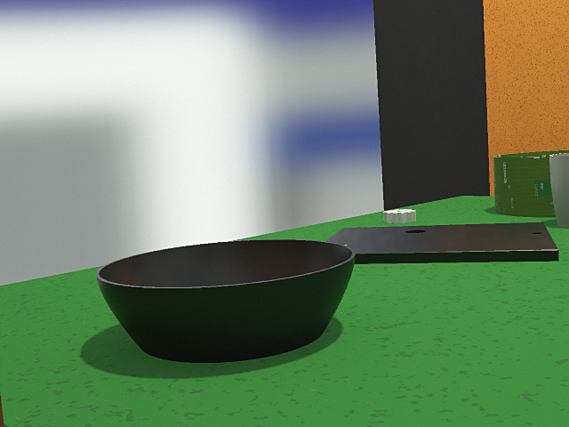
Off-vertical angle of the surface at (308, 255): 19 degrees
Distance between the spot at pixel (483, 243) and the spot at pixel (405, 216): 9.2 inches
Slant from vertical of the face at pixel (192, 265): 21 degrees
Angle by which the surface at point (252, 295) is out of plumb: 15 degrees
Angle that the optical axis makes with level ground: 6 degrees
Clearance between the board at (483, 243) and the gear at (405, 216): 3.5 inches
